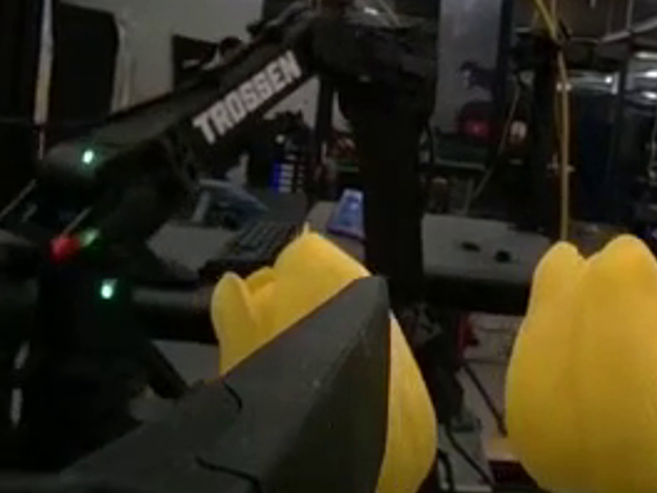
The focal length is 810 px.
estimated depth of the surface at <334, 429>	0.08 metres
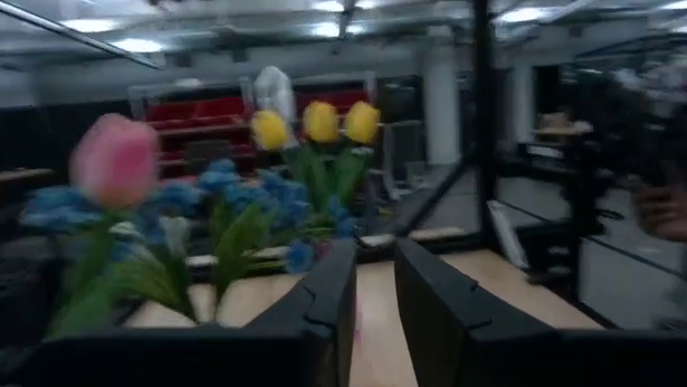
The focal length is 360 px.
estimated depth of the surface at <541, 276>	0.62 metres
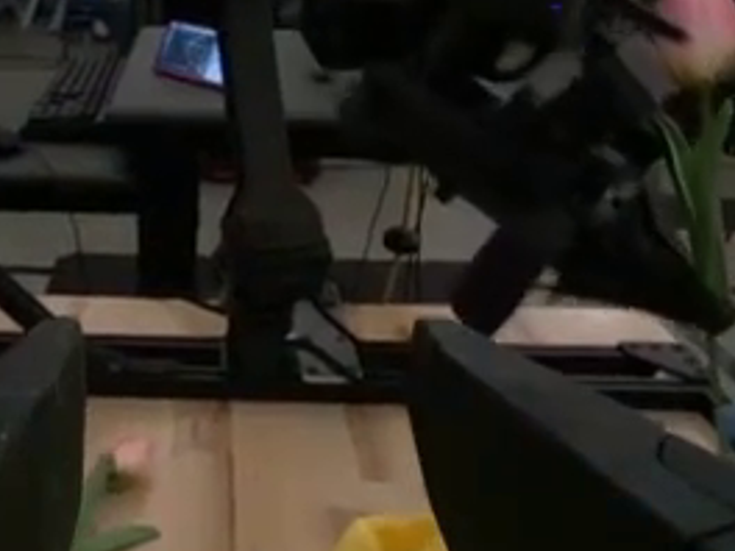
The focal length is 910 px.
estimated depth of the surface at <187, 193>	1.05 metres
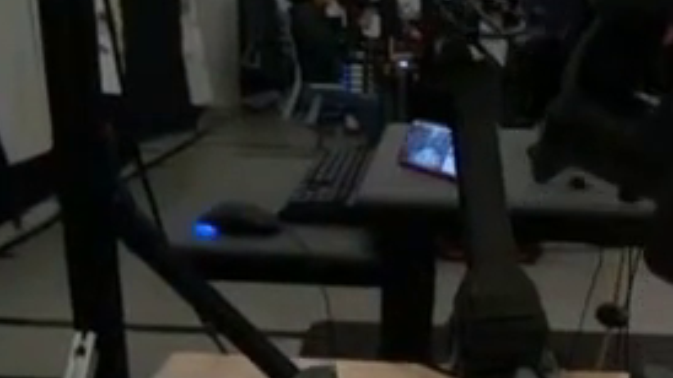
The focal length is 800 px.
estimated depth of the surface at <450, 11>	0.72 metres
